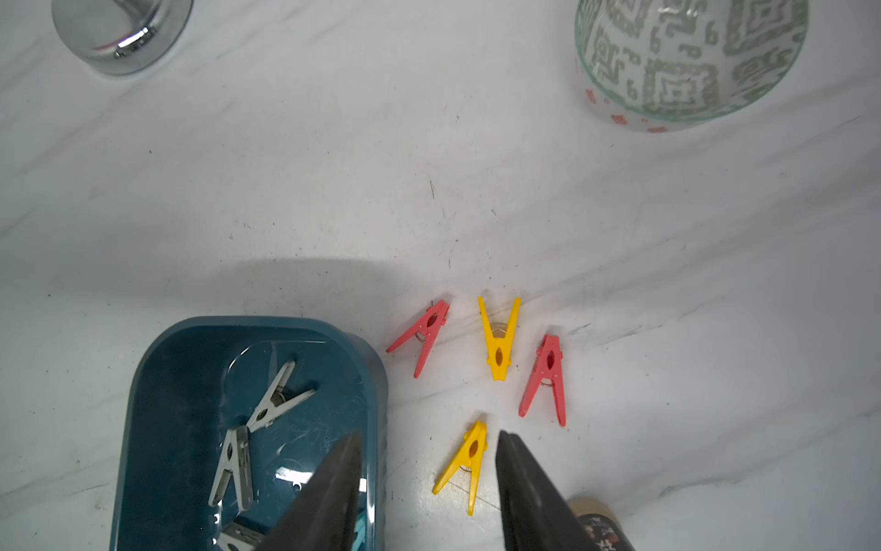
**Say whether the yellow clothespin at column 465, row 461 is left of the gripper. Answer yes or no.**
No.

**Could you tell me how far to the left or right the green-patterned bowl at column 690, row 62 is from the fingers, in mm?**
Right by 179 mm.

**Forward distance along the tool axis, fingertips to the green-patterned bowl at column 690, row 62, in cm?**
~19.3 cm.

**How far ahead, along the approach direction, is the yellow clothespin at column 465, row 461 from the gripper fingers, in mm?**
~73 mm.

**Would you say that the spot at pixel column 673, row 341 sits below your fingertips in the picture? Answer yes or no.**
No.

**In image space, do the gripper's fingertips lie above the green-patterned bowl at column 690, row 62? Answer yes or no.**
No.

